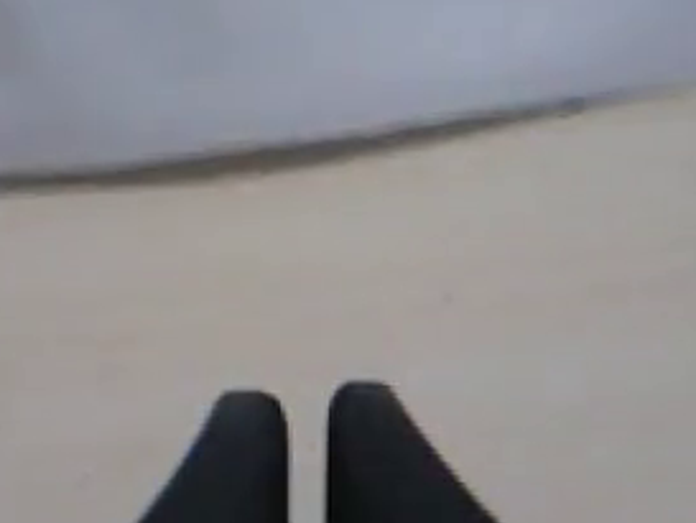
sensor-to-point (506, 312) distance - 59.8 centimetres
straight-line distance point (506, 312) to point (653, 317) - 6.5 centimetres
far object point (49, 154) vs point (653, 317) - Point (49, 154)
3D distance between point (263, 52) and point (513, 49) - 14.0 centimetres
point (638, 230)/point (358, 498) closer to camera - Point (358, 498)
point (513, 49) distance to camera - 70.4 centimetres
